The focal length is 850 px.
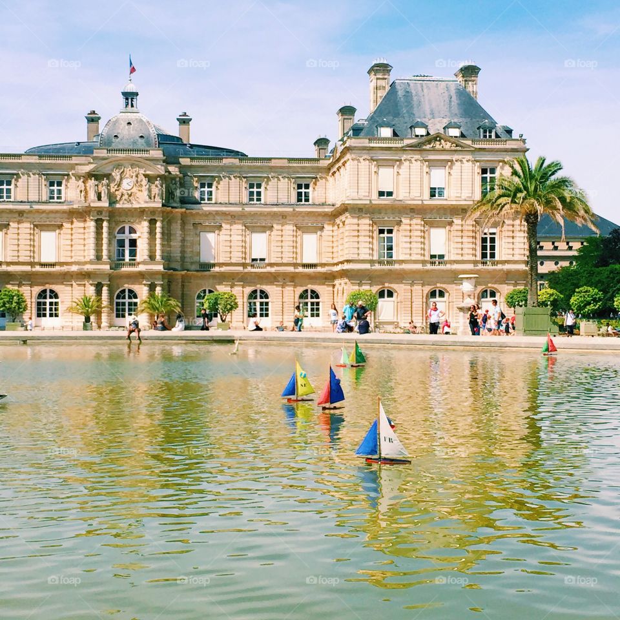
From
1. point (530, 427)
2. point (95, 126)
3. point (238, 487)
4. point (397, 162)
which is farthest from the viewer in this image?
point (95, 126)

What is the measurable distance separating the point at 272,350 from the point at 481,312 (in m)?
24.3

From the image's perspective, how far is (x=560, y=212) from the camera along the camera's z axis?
44375mm

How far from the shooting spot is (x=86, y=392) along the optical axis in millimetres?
20938

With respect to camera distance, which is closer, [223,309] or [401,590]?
[401,590]

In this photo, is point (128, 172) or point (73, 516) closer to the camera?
point (73, 516)

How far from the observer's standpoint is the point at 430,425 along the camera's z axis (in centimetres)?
1581

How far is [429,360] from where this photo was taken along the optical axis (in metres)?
31.2

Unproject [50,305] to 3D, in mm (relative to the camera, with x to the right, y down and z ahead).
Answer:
(-18660, -348, 61312)

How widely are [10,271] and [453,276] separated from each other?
31088 millimetres

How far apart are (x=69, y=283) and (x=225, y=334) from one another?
21133 millimetres

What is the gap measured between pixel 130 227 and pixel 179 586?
54300mm

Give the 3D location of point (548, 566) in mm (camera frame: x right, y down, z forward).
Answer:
(2322, 2498, 8312)

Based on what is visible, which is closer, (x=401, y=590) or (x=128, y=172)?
(x=401, y=590)

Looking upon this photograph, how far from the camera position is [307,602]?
7.54 metres

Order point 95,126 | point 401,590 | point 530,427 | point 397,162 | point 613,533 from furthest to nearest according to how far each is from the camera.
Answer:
point 95,126, point 397,162, point 530,427, point 613,533, point 401,590

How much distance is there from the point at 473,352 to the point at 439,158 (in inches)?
1037

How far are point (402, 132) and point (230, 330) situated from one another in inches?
723

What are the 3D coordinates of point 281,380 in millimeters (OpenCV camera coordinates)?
(-803, 1976, 23859)

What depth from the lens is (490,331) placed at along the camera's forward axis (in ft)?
155

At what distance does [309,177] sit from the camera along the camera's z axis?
63.8 metres

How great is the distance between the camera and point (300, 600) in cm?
756

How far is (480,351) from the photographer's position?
35.4 metres
